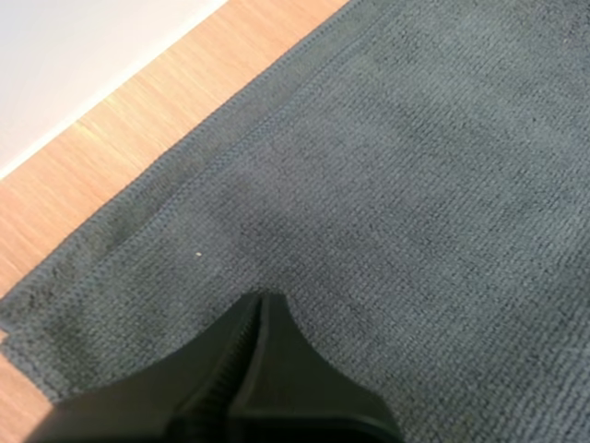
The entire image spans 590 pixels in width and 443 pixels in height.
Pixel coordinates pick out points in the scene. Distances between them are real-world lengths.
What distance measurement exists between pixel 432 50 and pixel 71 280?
0.17m

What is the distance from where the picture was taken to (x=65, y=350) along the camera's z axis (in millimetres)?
119

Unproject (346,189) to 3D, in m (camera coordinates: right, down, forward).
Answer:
(0.017, -0.011, 0.139)

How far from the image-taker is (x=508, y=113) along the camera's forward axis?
5.86 inches

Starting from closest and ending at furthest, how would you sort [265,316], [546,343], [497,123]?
[265,316], [546,343], [497,123]

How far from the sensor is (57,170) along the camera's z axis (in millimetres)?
131

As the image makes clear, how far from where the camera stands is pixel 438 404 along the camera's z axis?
121 mm

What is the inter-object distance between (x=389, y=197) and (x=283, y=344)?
0.08m

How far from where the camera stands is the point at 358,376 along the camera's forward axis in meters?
0.12

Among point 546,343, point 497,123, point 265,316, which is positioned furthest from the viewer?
point 497,123

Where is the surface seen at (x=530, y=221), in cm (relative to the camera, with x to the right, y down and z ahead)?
(9.1, 0.1, 14.1)

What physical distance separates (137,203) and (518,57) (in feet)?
0.56

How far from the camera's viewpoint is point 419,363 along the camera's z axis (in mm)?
124

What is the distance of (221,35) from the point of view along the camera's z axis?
148mm

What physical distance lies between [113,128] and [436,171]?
0.13 m

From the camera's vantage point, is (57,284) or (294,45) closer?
(57,284)

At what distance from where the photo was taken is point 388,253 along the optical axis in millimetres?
134

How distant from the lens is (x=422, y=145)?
0.14 metres

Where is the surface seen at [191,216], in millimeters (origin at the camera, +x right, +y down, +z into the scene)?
(-41, -1, 133)

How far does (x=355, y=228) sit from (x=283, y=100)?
60mm

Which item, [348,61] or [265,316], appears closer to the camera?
[265,316]

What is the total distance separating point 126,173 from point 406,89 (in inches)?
4.56
